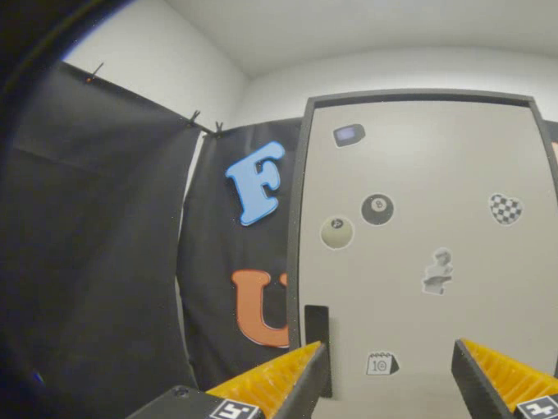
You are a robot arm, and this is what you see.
Let me know the depth of point (375, 330). Give it in centimetres. Digits only. Answer: 27.0
How much more distant than point (477, 134) is point (194, 171)? Give it in centimetres. Digits only. Answer: 107.3
How far into the scene is point (330, 194), counting from the camera? Give it in centimetres. Digits only. Answer: 35.5
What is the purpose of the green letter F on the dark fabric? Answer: The letter F on the dark fabric is blue rather than green, and it appears to be decorative.
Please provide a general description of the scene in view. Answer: A pale panel with a dark frame stands in the middle of the view, decorated with several small stickers or magnets. Dark fabric hangs on the wall beside it, bearing large colourful letters, and white wall is visible above. Two gripper fingers with yellow ribbed pads appear at the bottom of the image.
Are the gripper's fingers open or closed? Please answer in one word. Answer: Open.
Is the dark handle at (317, 321) further away from the camera than the point at (427, 285)? Write 1 for yes and 0 for no. Answer: 1
